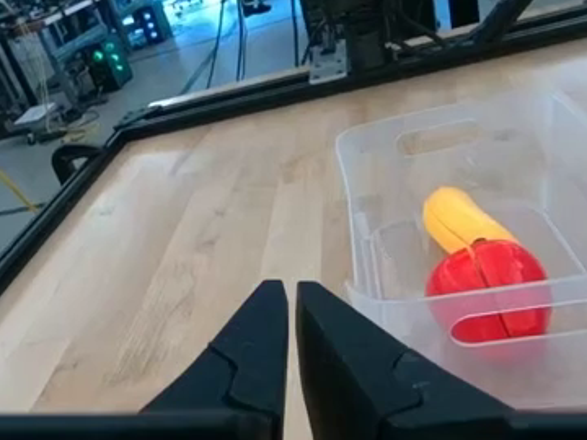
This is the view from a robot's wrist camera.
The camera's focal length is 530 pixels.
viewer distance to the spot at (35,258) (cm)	49.8
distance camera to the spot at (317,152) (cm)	54.8
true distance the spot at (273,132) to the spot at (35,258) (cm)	29.6
